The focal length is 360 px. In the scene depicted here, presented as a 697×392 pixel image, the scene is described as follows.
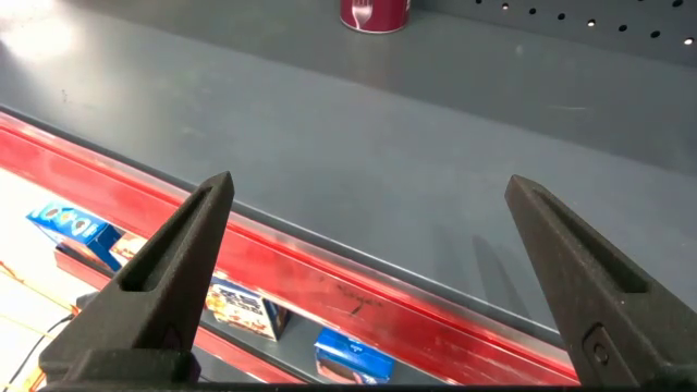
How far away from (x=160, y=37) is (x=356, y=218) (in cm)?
25.2

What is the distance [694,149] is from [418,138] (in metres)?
0.172

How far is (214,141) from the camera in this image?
220 mm

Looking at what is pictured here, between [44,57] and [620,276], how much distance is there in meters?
0.390

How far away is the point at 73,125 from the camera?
0.228m

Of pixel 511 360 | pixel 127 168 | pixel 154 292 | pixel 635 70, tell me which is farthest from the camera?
pixel 635 70

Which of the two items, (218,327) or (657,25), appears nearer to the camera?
(657,25)

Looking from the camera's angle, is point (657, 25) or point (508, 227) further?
point (657, 25)

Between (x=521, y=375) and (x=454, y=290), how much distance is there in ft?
0.156

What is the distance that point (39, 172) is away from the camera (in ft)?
0.813

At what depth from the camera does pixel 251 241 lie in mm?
189

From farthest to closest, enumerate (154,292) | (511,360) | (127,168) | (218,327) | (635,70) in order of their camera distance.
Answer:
(218,327)
(635,70)
(127,168)
(511,360)
(154,292)

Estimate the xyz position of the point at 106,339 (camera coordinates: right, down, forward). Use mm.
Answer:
(-45, 27, 65)

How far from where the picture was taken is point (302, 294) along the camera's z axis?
7.59 inches

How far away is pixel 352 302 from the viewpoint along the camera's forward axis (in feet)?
0.584

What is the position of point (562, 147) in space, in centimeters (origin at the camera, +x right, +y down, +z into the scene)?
(13.6, -3.0, 22.3)

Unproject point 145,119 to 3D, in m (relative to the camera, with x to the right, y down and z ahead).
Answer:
(-0.133, -0.050, 0.232)

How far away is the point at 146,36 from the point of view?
0.996 feet

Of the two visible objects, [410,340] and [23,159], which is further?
[23,159]

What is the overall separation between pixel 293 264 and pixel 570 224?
0.420ft

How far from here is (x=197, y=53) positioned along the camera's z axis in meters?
0.287

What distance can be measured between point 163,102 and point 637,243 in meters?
0.296

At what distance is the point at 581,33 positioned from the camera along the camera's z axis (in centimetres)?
32.5
